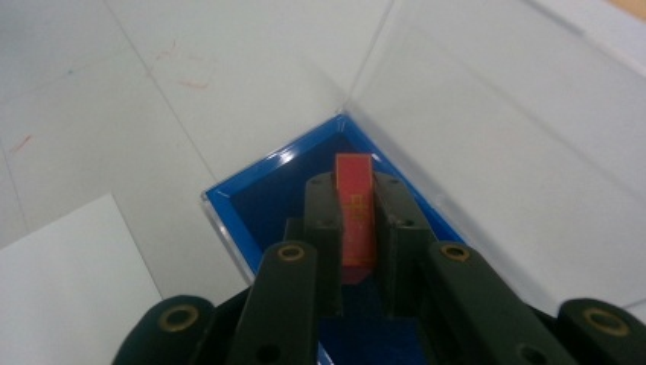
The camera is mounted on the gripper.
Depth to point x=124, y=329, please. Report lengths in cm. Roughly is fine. Around 14 cm.
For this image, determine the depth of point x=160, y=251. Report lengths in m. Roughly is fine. Roughly 0.16 m from the viewpoint.
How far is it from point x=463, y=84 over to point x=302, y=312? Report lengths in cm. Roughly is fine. Approximately 20 cm.
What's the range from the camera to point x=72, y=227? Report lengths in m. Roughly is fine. 0.17 m, roughly.
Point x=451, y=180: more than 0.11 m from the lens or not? yep
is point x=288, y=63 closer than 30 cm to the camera yep
